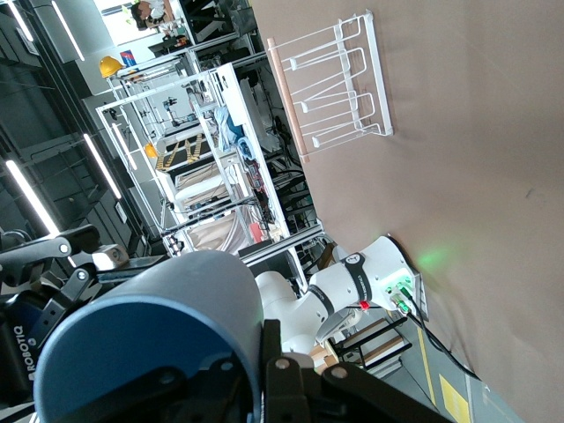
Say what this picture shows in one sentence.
It shows a wrist camera's tilted view of a gripper with a pale blue cup, a white robot arm, and a white wire rack on a brownish surface in a cluttered workshop or lab.
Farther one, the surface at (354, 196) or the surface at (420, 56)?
Farther: the surface at (354, 196)
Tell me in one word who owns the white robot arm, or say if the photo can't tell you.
Unknown
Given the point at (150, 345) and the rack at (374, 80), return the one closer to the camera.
Pretty sure it's the point at (150, 345).
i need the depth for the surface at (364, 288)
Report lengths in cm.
The camera is 85.9 centimetres from the surface at (364, 288).
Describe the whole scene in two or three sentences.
A pale blue cup is held close to the camera by a black gripper, above a plain brownish surface with a white wire rack on it. A white robot arm with green lights and a small red light reaches in from near the bottom of the view. Behind it are metal frames loaded with equipment and cables, with bright strip lights overhead.
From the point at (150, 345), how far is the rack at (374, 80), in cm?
They're about 67.3 centimetres apart.
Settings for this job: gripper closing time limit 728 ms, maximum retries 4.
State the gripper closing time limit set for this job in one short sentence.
The gripper closing time limit is 728 ms.
